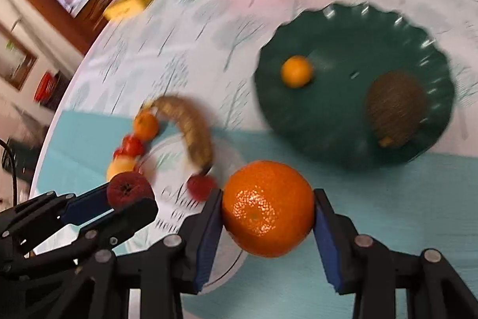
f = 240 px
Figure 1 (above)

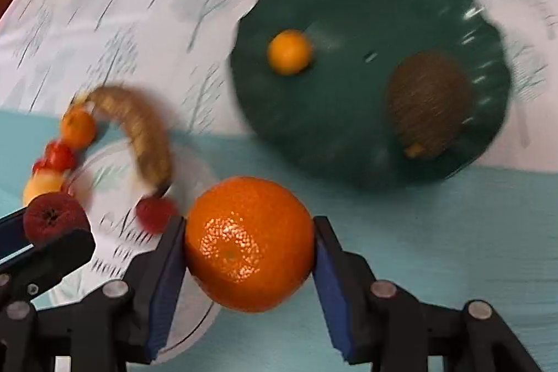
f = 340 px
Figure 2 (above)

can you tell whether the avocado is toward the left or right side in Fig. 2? right
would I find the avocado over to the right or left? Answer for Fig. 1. right
